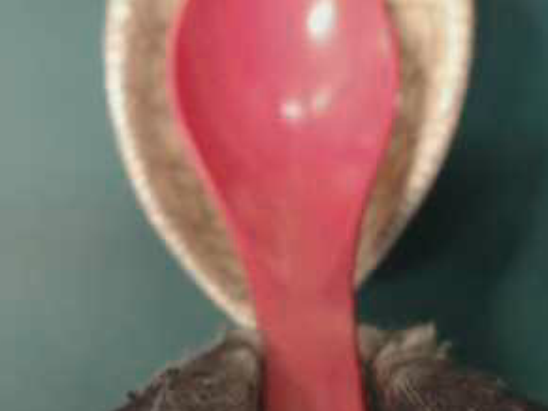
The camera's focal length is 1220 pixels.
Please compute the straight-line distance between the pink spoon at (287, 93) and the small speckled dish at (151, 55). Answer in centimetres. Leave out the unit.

3.3

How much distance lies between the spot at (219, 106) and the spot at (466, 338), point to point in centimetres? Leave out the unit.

6.1

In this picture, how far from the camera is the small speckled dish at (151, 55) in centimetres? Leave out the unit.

22.0

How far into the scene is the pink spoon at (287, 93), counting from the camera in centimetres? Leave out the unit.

19.8

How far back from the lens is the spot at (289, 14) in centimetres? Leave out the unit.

20.3

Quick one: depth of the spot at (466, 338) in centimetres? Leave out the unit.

21.8

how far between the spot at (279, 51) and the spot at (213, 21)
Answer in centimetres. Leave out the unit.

1.2

